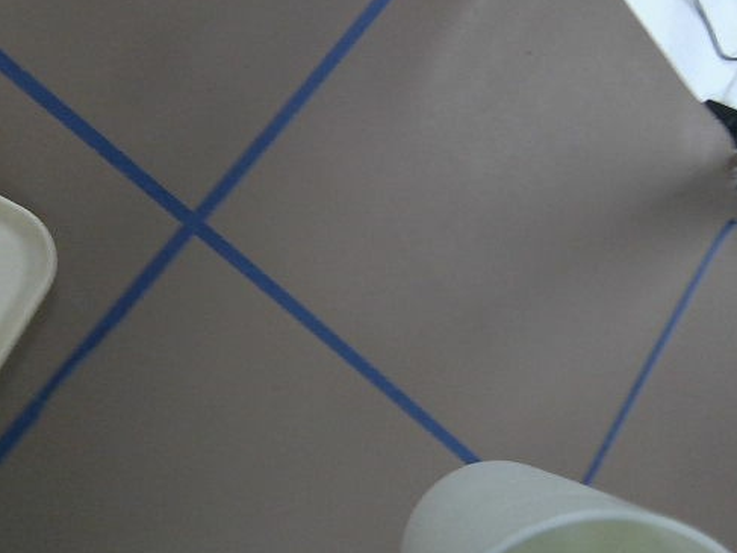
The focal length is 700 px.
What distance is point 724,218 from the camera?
0.61 meters

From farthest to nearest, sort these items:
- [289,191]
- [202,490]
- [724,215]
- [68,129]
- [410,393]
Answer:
[724,215] → [410,393] → [289,191] → [202,490] → [68,129]

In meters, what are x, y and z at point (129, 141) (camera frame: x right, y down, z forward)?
(-0.141, -0.079, 0.413)

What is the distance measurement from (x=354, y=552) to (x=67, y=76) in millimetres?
346

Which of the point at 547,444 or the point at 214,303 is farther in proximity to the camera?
the point at 547,444

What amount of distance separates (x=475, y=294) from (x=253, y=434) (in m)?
0.19

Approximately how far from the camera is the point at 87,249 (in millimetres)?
402

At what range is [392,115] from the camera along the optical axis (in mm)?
486

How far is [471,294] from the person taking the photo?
0.51 meters

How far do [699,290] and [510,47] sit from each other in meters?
0.26

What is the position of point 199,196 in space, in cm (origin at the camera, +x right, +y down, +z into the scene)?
(-10.4, -4.9, 43.0)

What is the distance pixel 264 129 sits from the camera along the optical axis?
1.469 feet

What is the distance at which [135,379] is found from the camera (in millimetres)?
412

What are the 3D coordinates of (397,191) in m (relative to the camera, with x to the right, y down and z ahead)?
(0.020, -0.059, 0.486)

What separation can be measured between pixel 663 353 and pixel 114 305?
43.1cm

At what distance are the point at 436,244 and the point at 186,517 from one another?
24.2 centimetres

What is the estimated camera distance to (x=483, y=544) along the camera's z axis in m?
0.17

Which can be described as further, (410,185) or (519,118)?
(519,118)

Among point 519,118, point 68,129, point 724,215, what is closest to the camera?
point 68,129

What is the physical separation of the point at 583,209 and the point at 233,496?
1.099 feet

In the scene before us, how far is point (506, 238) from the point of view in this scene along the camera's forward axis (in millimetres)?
522

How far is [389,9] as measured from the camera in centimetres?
48.6
